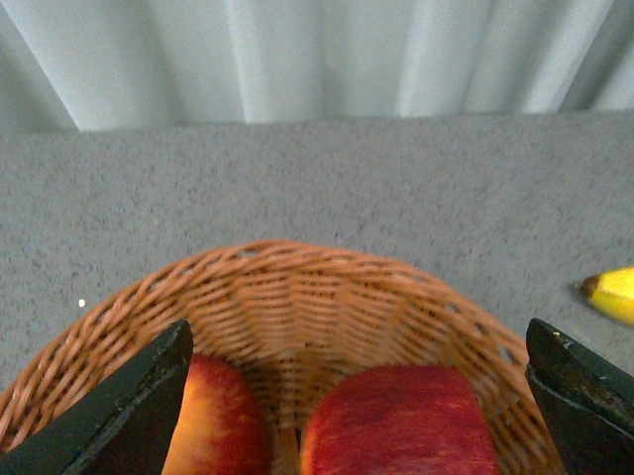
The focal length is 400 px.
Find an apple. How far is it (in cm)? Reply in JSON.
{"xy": [392, 420], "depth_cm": 12.5}
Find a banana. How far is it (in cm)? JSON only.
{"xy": [608, 291], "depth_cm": 21.7}
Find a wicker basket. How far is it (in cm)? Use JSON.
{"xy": [302, 316], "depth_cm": 19.2}
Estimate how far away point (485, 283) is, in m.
0.25
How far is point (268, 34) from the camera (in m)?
0.29
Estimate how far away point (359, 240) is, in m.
0.27
